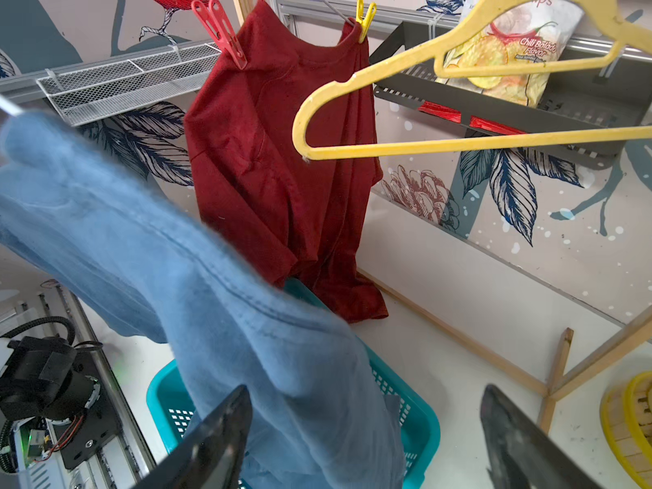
For the fingers to point straight at the teal plastic basket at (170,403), how much horizontal and vertical travel is needed? 283 mm to the left and 286 mm down.
State whether the dark red t-shirt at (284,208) appears left or right of the gripper. Left.
By how much should the gripper move forward to bring its tips level with the teal plastic basket? 194 mm.
